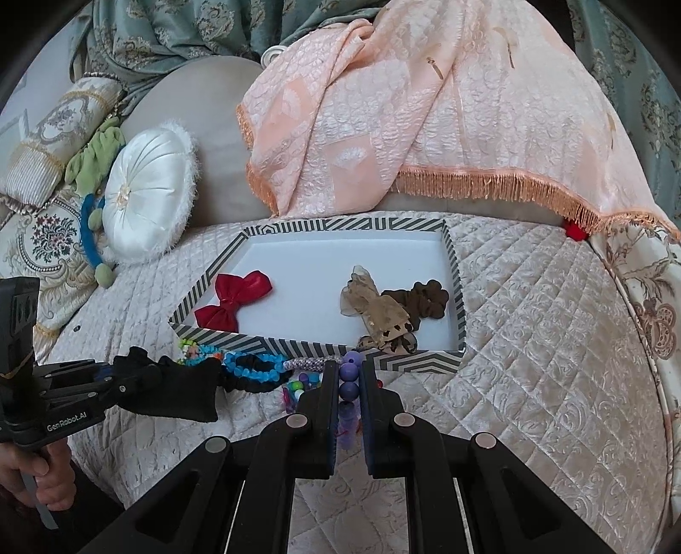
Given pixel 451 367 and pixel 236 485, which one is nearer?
pixel 236 485

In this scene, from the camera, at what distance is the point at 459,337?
21.5 cm

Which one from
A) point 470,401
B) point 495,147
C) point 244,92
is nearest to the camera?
point 470,401

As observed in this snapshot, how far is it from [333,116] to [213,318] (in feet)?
1.305

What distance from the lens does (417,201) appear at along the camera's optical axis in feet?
1.450

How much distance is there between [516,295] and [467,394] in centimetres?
15.2

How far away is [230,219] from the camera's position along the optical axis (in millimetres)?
622

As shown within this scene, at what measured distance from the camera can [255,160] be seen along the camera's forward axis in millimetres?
442

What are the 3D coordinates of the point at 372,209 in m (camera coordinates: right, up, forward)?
(0.056, 0.178, 0.478)

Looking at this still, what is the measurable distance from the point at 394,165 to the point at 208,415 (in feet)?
1.405

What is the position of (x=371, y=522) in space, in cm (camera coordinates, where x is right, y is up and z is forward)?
(2.0, -15.0, 13.3)

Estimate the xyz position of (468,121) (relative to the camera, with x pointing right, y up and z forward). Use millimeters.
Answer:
(204, 295, 315)

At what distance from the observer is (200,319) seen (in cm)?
28.0

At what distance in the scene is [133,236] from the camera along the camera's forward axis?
0.467 m

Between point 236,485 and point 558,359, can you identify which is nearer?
point 236,485

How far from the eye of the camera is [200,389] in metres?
0.177

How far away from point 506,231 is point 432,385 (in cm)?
31.7

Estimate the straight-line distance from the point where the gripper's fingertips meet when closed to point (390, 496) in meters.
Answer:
0.106

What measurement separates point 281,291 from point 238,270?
11.0cm

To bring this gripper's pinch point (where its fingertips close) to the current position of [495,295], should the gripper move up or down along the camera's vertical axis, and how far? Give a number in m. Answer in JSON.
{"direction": "up", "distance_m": 0.045}

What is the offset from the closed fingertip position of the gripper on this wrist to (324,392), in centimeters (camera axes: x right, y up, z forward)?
(-0.8, 0.2, -3.1)

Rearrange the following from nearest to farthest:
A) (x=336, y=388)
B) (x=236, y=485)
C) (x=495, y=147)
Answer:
1. (x=236, y=485)
2. (x=336, y=388)
3. (x=495, y=147)

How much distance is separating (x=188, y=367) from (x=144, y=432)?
0.379 feet

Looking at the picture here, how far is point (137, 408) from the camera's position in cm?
15.8

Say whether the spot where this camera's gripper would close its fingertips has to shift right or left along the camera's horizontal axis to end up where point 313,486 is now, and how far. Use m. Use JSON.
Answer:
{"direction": "left", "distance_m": 0.022}

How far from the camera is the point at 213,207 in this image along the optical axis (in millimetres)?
604
